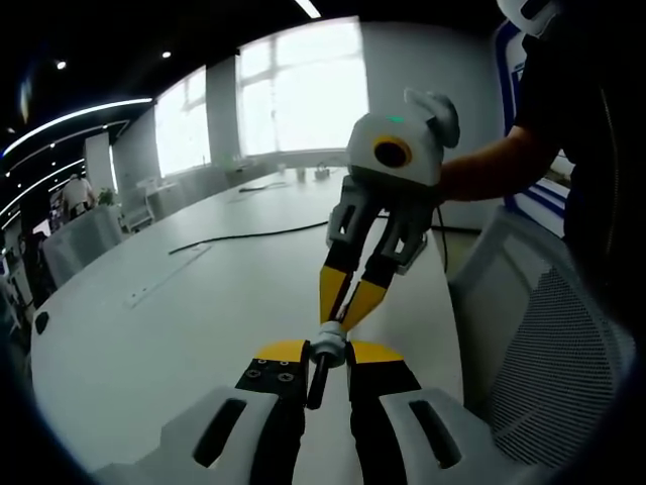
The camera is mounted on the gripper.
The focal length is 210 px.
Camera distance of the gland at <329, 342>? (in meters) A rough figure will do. approximately 0.1 m
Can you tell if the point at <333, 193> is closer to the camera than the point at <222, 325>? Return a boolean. false
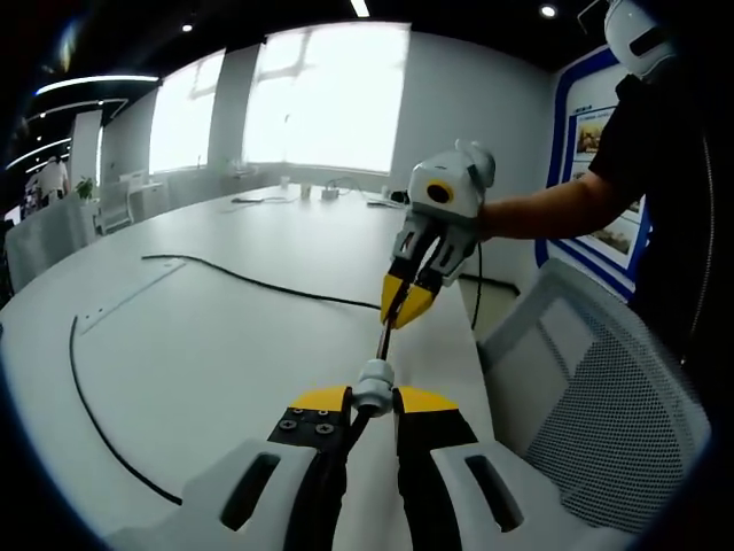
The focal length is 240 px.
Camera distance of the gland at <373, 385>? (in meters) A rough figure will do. approximately 0.1 m
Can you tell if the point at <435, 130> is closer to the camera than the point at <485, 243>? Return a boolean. true
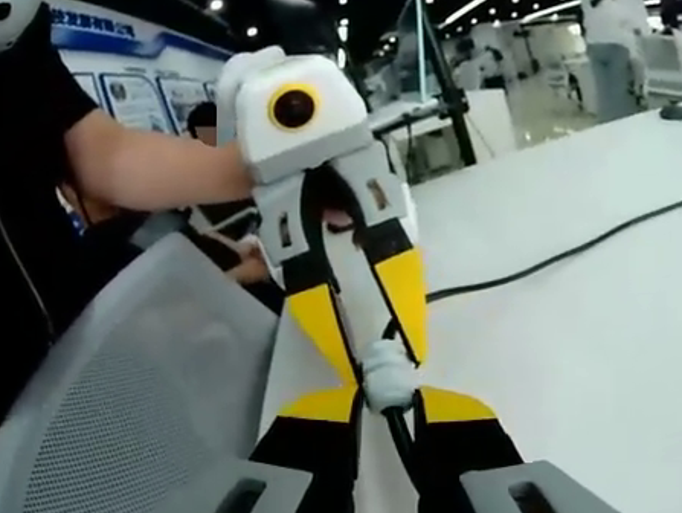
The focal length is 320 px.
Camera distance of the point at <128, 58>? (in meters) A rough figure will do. approximately 1.8 m
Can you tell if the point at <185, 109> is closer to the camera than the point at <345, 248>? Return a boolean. false
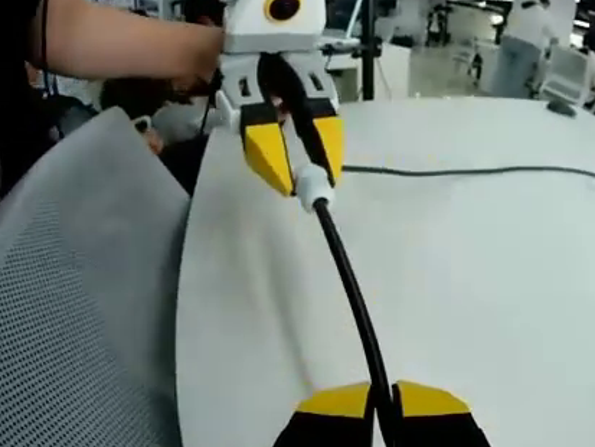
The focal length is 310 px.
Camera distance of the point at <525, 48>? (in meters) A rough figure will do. approximately 2.3 m
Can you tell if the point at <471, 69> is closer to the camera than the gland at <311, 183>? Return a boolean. false
